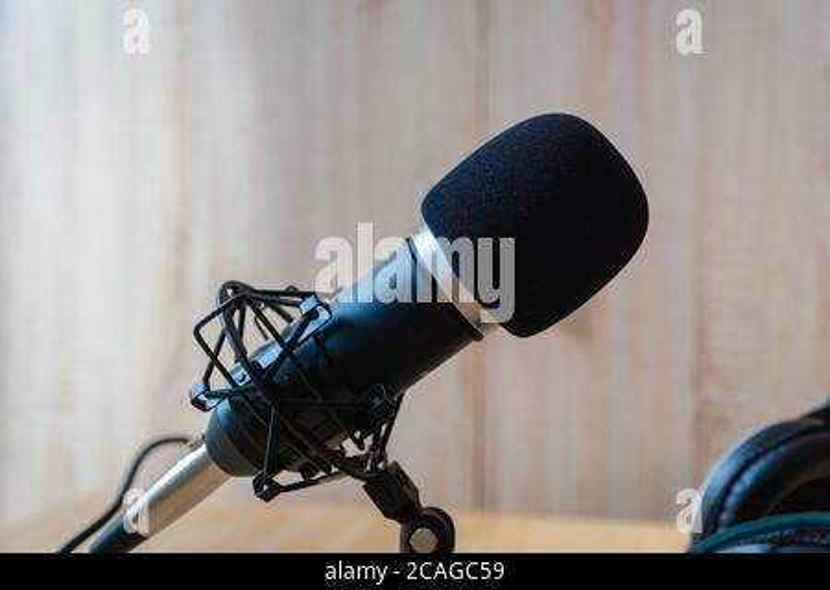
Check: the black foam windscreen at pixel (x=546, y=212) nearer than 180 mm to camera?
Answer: Nope
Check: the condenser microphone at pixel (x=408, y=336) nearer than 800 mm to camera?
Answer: Yep
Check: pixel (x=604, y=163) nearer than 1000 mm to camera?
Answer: Yep
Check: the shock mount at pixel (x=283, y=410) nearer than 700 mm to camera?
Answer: Yep
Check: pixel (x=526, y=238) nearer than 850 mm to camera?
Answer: Yep
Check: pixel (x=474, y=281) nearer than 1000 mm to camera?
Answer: Yep
